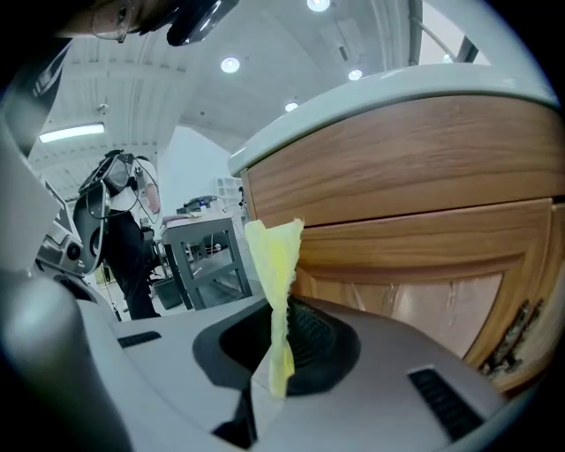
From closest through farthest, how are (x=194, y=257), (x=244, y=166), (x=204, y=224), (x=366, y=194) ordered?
1. (x=366, y=194)
2. (x=244, y=166)
3. (x=204, y=224)
4. (x=194, y=257)

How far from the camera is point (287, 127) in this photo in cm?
9.4

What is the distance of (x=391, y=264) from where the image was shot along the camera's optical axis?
75 mm

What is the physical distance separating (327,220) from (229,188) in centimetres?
402.1

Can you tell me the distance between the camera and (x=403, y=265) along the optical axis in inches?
2.76

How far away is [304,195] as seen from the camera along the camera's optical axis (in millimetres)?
104

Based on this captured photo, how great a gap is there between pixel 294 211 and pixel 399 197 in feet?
0.256

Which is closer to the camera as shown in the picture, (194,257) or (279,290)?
(279,290)

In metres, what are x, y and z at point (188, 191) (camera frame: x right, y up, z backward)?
(-2.516, 0.964, -3.085)

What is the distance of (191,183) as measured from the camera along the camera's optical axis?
3.126 m

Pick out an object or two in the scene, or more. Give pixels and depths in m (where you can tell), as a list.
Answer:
- wooden cabinet door (415, 257)
- yellow cloth (275, 283): 0.084 m

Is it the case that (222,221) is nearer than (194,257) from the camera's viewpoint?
Yes

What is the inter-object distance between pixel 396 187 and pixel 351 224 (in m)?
0.038

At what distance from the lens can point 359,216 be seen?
0.272ft

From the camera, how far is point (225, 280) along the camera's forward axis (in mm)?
1135

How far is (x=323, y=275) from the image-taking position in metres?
0.114

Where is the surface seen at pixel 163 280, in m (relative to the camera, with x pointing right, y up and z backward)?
(-1.273, -0.572, -1.094)

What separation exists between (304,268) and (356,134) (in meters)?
0.117
